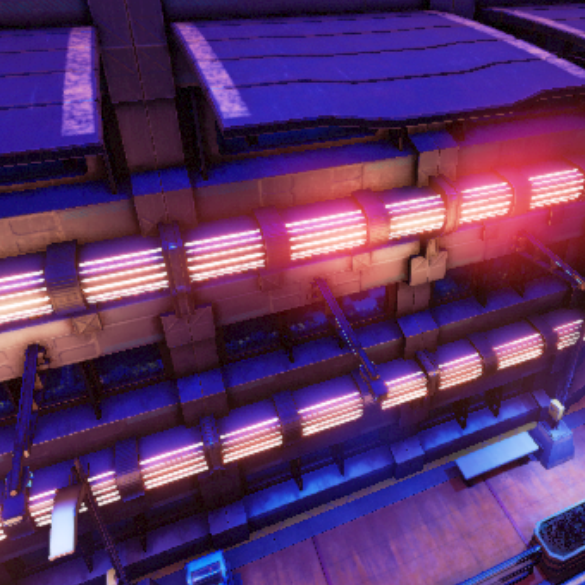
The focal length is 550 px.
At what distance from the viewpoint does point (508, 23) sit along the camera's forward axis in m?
7.83

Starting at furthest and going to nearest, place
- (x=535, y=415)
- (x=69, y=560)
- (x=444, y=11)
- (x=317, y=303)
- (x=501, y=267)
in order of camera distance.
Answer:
(x=535, y=415), (x=69, y=560), (x=501, y=267), (x=317, y=303), (x=444, y=11)

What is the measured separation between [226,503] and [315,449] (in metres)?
2.71

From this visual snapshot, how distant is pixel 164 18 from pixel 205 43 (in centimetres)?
186

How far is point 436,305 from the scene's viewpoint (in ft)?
44.2

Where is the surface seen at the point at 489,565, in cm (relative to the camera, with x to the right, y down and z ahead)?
(504, 678, 1412)

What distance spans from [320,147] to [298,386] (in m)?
5.54

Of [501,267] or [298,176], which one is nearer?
[298,176]

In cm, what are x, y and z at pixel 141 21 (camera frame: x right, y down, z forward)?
(-199, -369, 751)

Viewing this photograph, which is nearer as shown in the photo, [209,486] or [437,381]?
[437,381]

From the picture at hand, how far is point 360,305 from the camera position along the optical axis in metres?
13.0

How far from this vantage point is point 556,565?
13360 millimetres

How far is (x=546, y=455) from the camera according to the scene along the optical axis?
15.8 m

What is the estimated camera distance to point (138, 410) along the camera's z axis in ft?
39.4

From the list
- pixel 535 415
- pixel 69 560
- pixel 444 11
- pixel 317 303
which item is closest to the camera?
pixel 444 11

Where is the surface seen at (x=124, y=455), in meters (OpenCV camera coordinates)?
(-3.09, 3.04, 11.93)

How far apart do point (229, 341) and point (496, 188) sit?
6481mm

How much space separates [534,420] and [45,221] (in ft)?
49.0

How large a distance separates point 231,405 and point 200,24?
26.1 ft

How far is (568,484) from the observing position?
1545cm

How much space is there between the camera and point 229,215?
9806 mm

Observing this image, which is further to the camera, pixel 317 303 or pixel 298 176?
pixel 317 303

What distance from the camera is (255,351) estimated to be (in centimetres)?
1263
